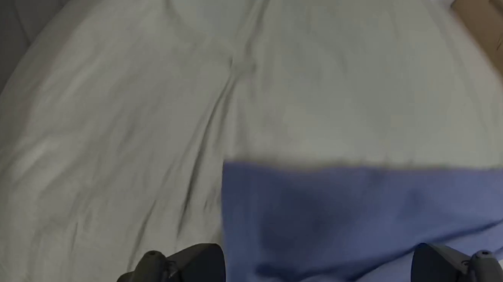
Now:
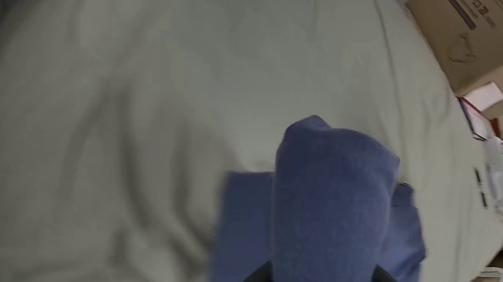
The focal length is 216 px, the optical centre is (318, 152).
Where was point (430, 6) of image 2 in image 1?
[474, 8]
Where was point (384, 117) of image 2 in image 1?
[466, 108]
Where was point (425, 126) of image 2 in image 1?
[494, 118]
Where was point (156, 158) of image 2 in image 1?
[305, 131]
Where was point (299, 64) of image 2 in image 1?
[398, 60]
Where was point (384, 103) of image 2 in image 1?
[463, 96]
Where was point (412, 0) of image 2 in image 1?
[456, 2]
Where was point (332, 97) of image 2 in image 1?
[428, 89]
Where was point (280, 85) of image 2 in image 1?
[391, 77]
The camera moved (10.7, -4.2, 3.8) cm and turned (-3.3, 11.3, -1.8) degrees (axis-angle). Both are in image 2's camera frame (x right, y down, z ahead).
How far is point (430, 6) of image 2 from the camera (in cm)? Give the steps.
In image 1: (474, 8)
Lens distortion: too large to triangulate
Depth by eye ≈ 76.8 cm
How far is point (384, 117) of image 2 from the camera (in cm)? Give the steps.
In image 1: (466, 108)
Lens distortion: too large to triangulate
Depth by eye ≈ 38.0 cm
